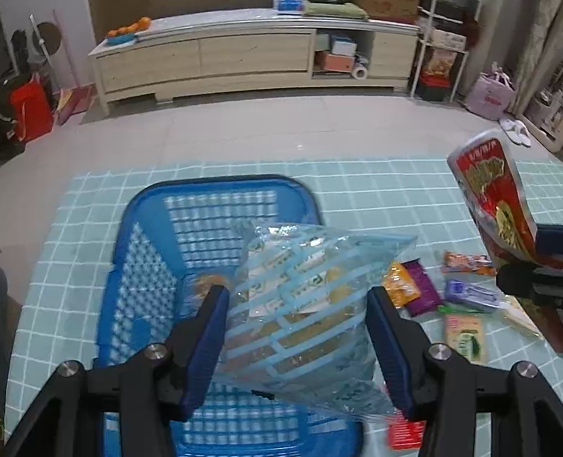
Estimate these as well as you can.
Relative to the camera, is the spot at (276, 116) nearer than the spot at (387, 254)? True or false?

False

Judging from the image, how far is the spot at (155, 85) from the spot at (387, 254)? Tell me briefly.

Close to 61.4 in.

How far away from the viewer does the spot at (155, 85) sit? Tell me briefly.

It's about 52.6 in away.

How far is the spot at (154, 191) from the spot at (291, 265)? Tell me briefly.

The distance is about 7.9 in.

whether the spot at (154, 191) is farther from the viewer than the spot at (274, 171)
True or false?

False

